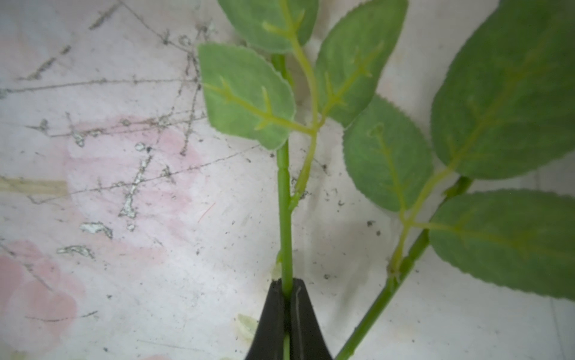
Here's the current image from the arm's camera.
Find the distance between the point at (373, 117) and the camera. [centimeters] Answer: Roughly 8.7 cm.
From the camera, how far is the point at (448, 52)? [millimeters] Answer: The camera is 83 mm from the point at (448, 52).
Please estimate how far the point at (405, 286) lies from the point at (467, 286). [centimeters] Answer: It's about 3.1 cm.
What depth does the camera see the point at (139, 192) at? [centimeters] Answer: That's 10.3 cm.
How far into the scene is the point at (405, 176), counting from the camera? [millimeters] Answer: Around 87 mm.
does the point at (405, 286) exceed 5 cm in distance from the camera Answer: yep
